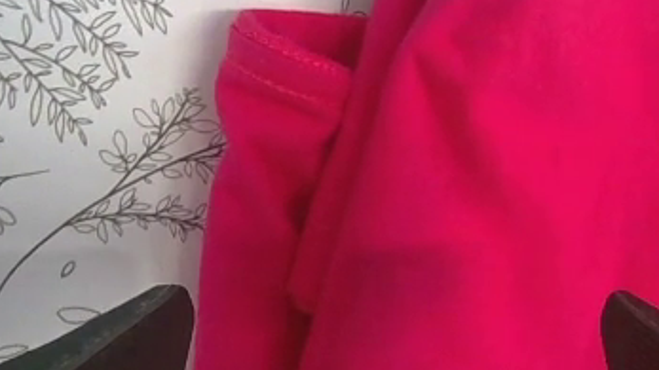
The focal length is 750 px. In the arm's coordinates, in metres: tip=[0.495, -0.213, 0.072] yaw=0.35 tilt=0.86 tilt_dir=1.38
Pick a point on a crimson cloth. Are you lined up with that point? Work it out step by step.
Crimson cloth: pixel (587, 101)
Spot straight below the gripper: (335, 276)
Gap right in the image: about 0.066 m
Gap up in the image: about 0.039 m
Image right, in the arm's axes = (cos(yaw), sin(yaw)) = (cos(0.35), sin(0.35)) = (0.939, 0.343)
Image up, in the arm's axes = (-sin(yaw), cos(yaw)) = (-0.343, 0.939)
Move = gap right * image right + gap up * image up = 0.066 * (0.939, 0.343) + 0.039 * (-0.343, 0.939) = (0.049, 0.059) m
Target = tip + move = (0.495, -0.213) + (0.049, 0.059) = (0.544, -0.154) m
Length of the move = sqrt(0.049^2 + 0.059^2) = 0.077 m
Lined up (within 0.02 m)? 0.077 >= 0.02, so no
